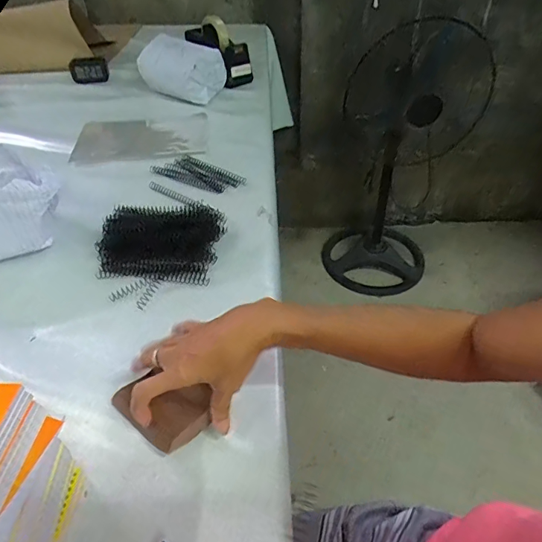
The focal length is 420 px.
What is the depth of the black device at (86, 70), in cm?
109.0
